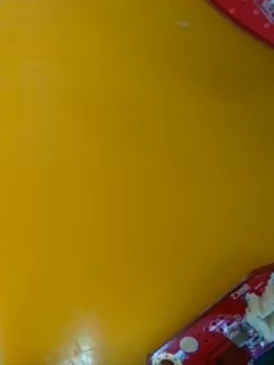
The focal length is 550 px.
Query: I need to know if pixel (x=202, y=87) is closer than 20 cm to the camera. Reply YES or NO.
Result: YES.
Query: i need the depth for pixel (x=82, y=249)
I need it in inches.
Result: 4.1 in.
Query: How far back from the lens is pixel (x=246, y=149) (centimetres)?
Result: 9.9 cm.
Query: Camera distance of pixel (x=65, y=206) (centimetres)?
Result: 10.2 cm.
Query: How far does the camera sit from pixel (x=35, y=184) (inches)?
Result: 3.9 in.
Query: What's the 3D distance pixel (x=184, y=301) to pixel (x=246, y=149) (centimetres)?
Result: 3.3 cm.
